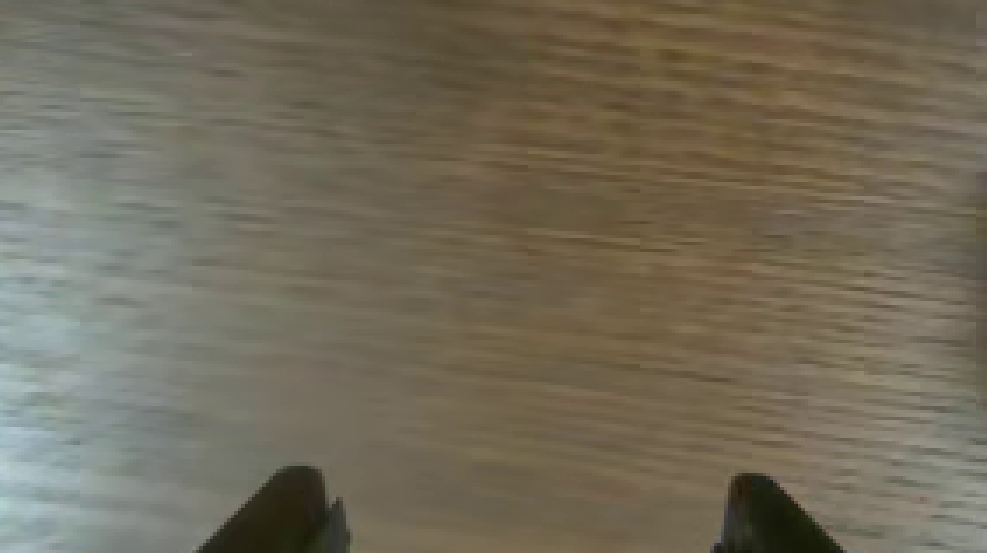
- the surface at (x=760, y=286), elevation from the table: 0 cm.
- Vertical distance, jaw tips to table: 5 cm.
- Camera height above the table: 12 cm.
